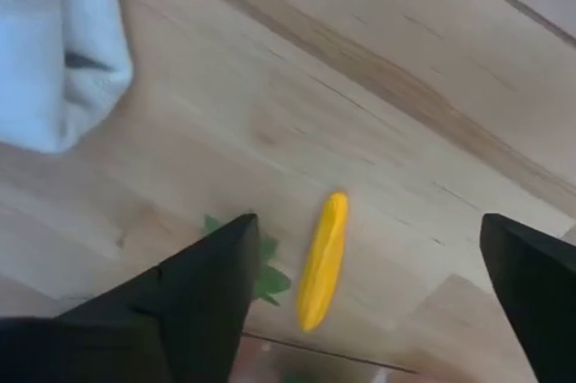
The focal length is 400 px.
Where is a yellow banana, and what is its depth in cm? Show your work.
Location: (325, 256)
Edge pixels: (308, 258), (340, 266)
Span in the image = sqrt((340 - 308)^2 + (266 - 258)^2) = 33 px
Physical span: about 1.3 cm
Distance from the camera = focal length * physical span / span in the image = 400 * 1.3 / 33 = 15.8 cm
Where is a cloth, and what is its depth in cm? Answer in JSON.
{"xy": [45, 67], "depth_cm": 10.7}
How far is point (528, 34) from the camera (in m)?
0.115
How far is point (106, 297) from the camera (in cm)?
6.2
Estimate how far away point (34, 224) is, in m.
0.178
